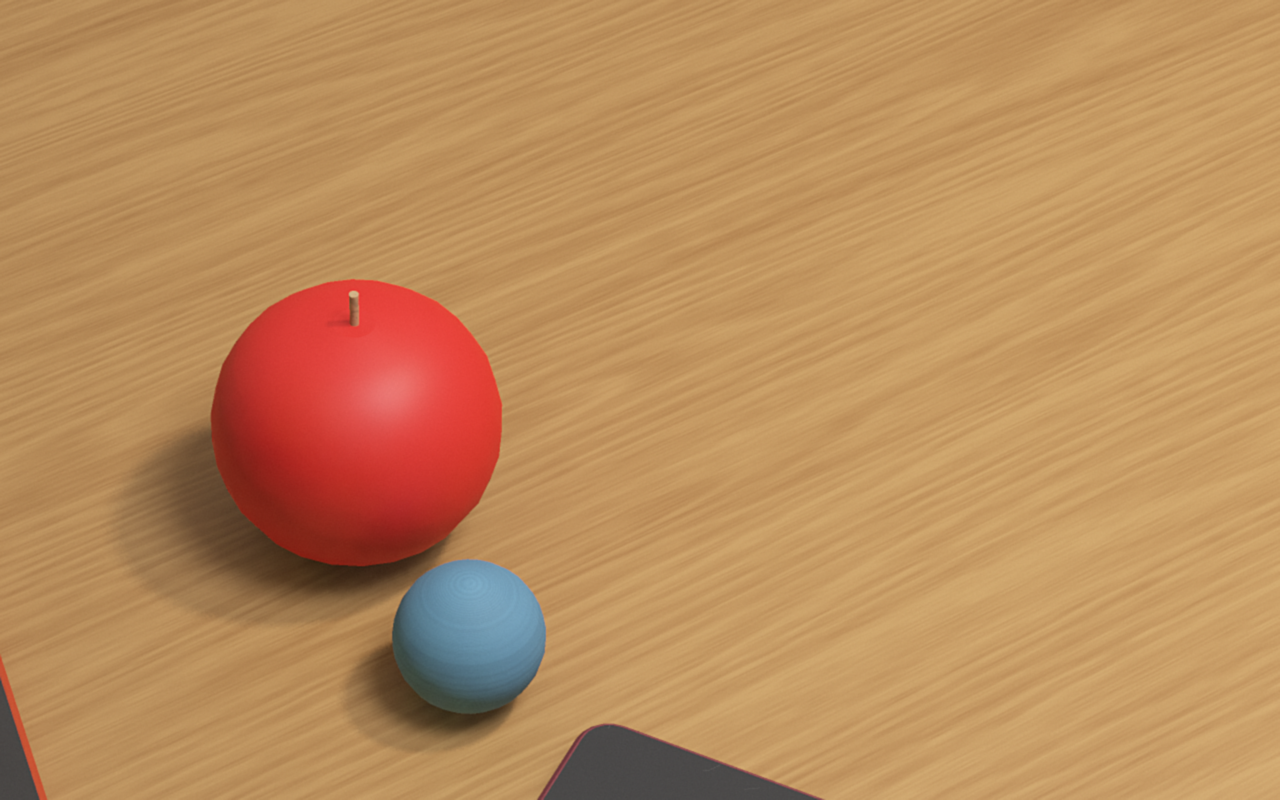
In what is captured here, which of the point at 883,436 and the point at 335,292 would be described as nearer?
the point at 335,292

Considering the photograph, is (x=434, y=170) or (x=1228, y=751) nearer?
(x=1228, y=751)

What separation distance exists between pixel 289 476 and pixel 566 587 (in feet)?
0.286

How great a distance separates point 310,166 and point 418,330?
16.8 cm

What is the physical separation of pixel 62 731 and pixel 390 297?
0.465 feet

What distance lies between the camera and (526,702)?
3.293 feet

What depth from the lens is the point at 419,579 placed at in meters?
0.990

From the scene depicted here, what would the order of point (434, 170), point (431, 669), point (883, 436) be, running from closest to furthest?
1. point (431, 669)
2. point (883, 436)
3. point (434, 170)

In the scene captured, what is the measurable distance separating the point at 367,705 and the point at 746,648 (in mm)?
102

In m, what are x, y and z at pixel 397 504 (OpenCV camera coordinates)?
(-0.063, 0.027, 0.997)

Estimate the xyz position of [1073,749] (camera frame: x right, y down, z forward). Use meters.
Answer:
(0.113, 0.091, 0.998)

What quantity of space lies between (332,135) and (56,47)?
97 millimetres

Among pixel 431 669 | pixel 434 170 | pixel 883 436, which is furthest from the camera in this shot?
pixel 434 170

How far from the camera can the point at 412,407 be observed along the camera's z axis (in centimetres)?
99.3

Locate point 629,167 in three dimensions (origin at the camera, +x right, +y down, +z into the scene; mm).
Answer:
(-3, -70, 1163)

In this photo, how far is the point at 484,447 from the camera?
1.010 m

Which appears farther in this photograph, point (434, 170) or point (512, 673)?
point (434, 170)

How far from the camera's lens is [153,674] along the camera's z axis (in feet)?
3.303

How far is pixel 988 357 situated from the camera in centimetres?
110.6

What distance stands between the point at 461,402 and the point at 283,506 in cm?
5.4

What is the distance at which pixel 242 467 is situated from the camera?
100.3 centimetres

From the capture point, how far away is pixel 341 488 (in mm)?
992

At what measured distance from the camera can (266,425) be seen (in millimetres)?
994
